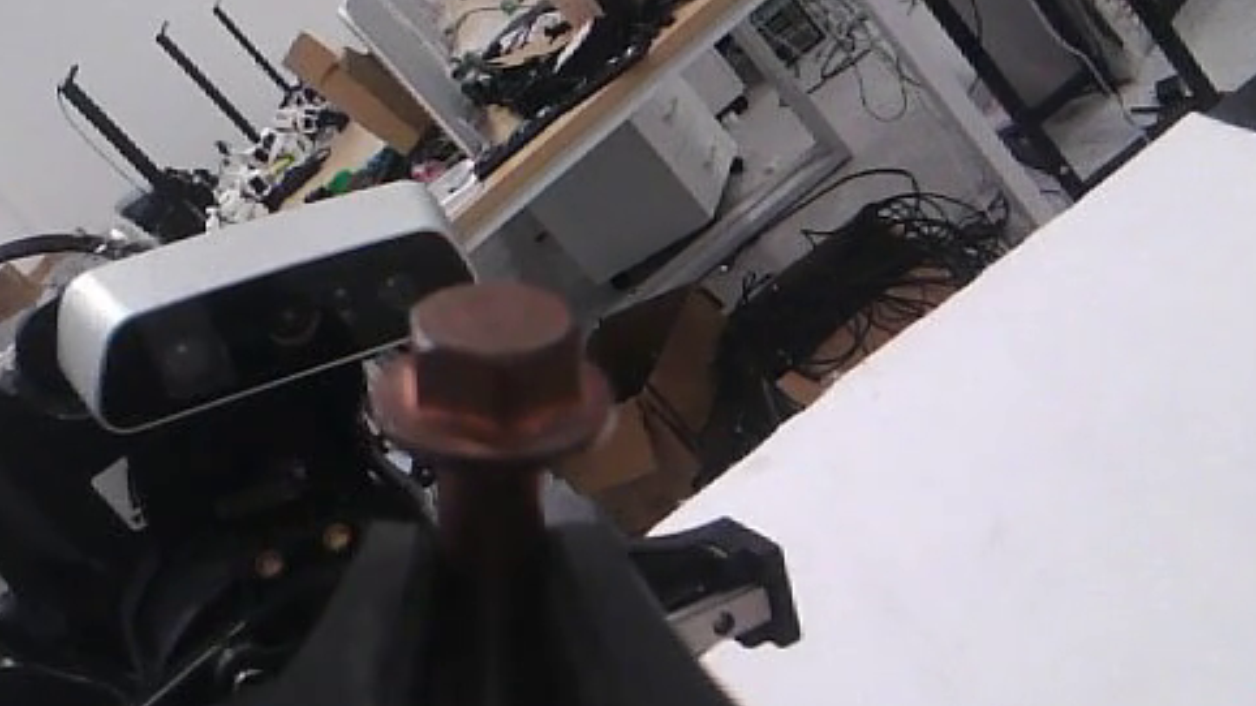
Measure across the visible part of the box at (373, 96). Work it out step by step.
Real span ≈ 27.9 cm
Opposite edges: (298, 39), (422, 134)
Span in pixels = √((422 − 298)² + (134 − 39)²) = 156 px
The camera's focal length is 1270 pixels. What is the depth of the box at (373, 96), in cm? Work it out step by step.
Depth = focal length × real span ÷ span in pixels = 1270 × 27.9 ÷ 156 = 227.1 cm
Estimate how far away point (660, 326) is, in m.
2.307
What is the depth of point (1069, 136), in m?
2.338
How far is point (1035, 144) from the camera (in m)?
2.111
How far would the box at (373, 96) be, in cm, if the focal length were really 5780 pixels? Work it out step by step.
Depth = focal length × real span ÷ span in pixels = 5780 × 27.9 ÷ 156 = 1033.7 cm
